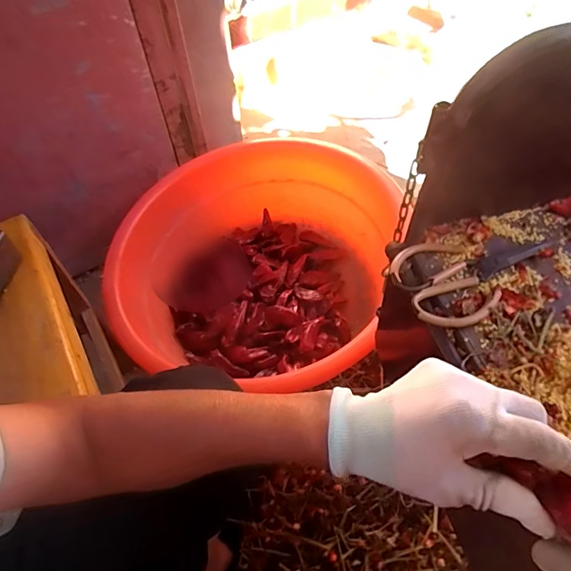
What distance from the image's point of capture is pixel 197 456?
314 millimetres

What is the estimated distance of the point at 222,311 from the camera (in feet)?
2.873

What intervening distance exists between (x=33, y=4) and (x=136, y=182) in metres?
0.355

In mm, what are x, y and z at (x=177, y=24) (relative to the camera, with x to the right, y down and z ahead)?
(-206, -498, 795)

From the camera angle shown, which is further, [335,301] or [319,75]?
[319,75]

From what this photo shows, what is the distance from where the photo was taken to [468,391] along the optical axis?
0.244 m

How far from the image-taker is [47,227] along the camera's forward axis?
2.995 ft

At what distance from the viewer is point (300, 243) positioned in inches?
38.44

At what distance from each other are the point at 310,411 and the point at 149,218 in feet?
2.322

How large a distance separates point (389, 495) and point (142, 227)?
0.680 m

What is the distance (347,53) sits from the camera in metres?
1.469

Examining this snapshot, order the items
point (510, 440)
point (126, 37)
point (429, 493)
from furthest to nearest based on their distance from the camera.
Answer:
point (126, 37) > point (429, 493) > point (510, 440)

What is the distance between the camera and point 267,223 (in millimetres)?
1029

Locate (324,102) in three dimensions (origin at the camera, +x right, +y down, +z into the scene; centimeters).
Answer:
(14.5, -68.3, 155.3)

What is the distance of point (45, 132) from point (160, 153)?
0.220 metres

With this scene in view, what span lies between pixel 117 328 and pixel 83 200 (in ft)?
1.145

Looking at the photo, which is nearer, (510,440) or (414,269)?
(510,440)

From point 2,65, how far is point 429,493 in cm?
85.1

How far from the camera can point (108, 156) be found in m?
0.869

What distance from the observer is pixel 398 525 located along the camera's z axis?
62.7 centimetres

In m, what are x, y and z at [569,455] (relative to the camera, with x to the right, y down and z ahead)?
(0.153, 0.092, 0.225)

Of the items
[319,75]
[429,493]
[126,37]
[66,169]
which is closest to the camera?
[429,493]
